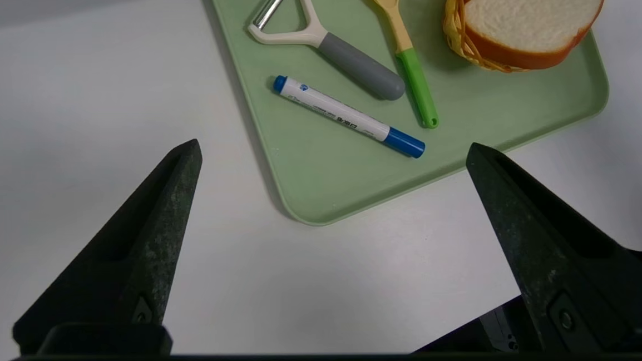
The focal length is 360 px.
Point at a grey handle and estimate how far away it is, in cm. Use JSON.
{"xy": [363, 68], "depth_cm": 31.3}
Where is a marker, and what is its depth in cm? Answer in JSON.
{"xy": [291, 89], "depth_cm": 29.8}
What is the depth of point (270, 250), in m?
0.301
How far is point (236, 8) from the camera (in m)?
0.306
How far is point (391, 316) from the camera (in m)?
0.323
